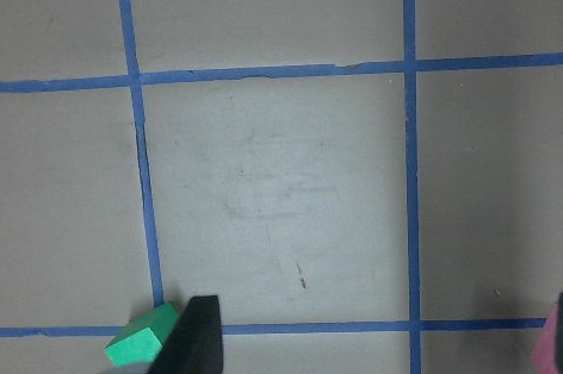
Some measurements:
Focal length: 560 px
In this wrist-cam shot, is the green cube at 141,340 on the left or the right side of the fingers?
left
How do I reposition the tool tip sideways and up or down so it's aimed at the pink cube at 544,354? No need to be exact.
right by 157 millimeters / down by 195 millimeters
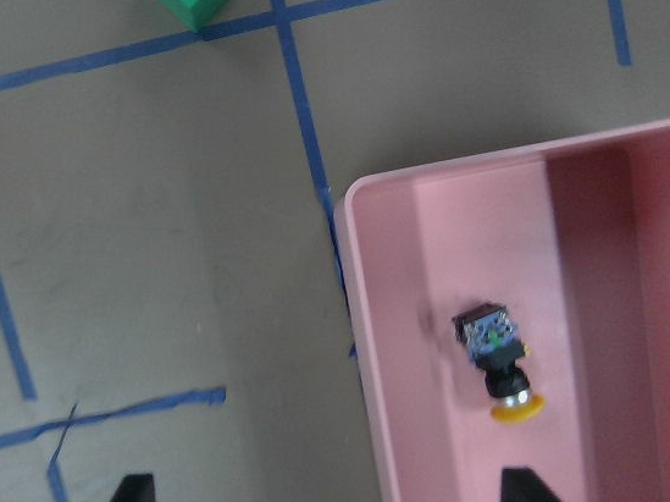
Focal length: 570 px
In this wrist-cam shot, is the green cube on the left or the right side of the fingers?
left
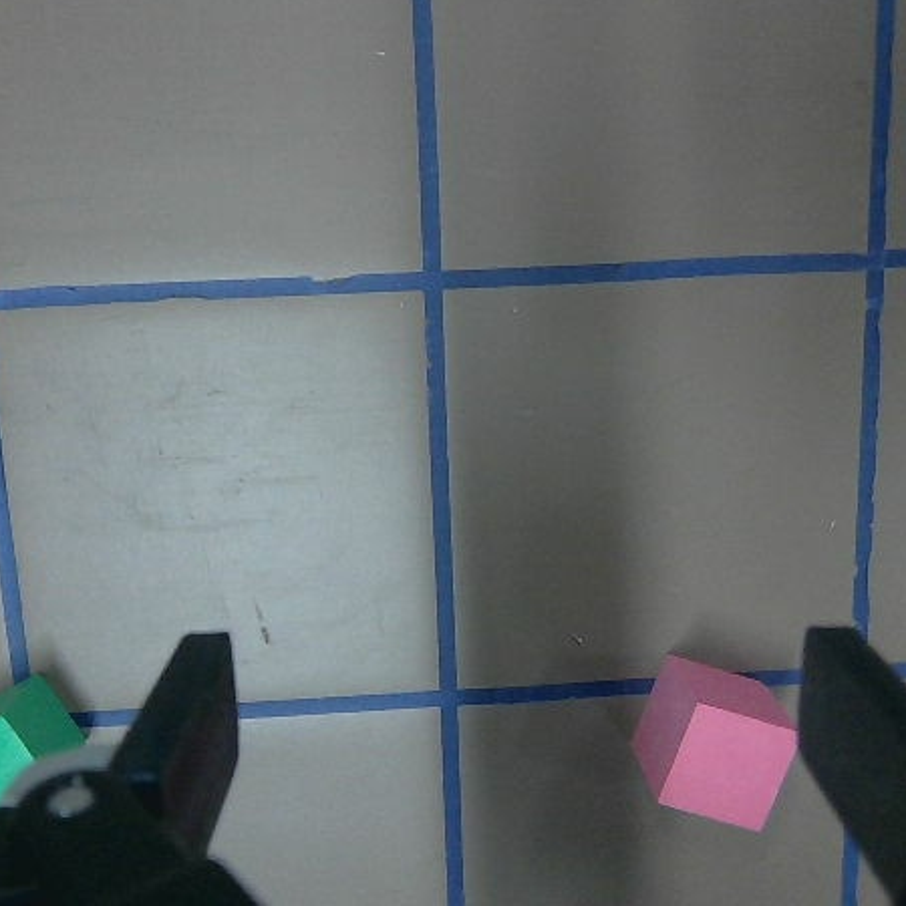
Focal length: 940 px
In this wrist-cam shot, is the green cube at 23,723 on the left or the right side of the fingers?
left
